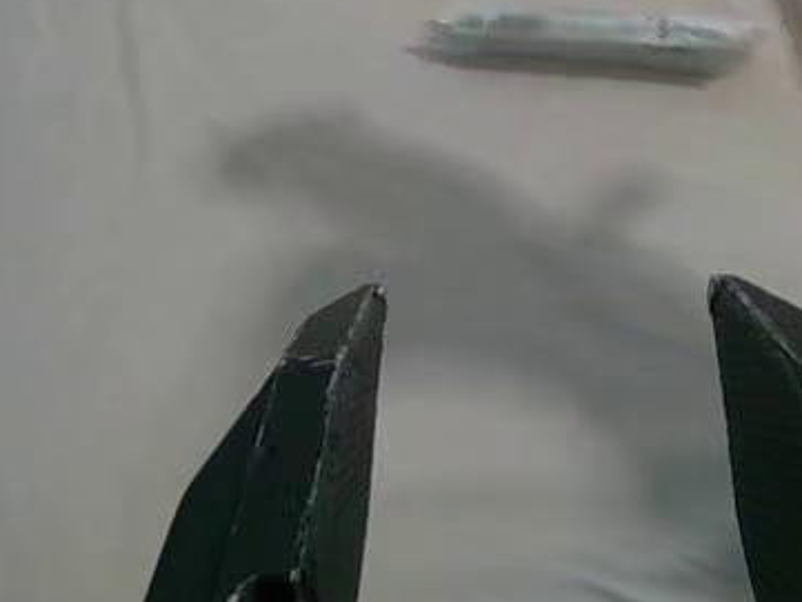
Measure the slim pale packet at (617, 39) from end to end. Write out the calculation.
Physical size ≈ 14.4 cm
Edges: (428, 27), (749, 49)
Size in the image = √((749 − 428)² + (49 − 27)²) = 322 px
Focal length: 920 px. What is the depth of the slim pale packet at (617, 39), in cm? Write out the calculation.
Depth = focal length × physical size ÷ size in the image = 920 × 14.4 ÷ 322 = 41.1 cm
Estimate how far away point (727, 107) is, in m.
0.387
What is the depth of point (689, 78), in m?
0.403
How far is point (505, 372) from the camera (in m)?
0.297
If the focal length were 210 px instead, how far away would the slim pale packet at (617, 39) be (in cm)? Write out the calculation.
Depth = focal length × physical size ÷ size in the image = 210 × 14.4 ÷ 322 = 9.4 cm
